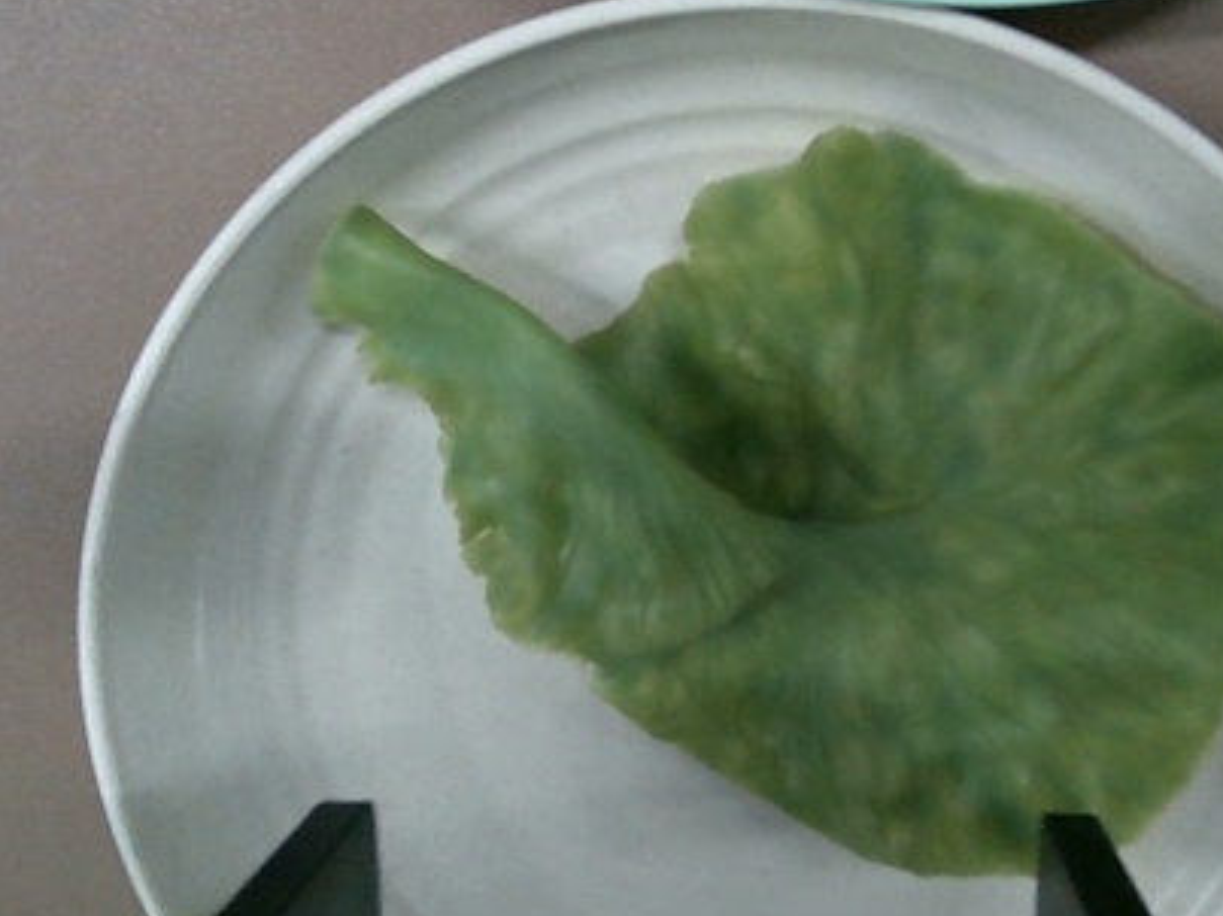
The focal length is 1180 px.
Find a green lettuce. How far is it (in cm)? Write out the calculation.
Position in the image: (905, 508)
Opposite edges: (636, 721), (955, 169)
Apparent size = √((955 - 636)² + (721 - 169)²) = 638 px
Physical size ≈ 9.5 cm
Distance = focal length × physical size / apparent size = 1180 × 9.5 / 638 = 17.6 cm
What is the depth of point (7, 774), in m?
0.207
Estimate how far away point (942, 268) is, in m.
0.165
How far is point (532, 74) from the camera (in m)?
0.154
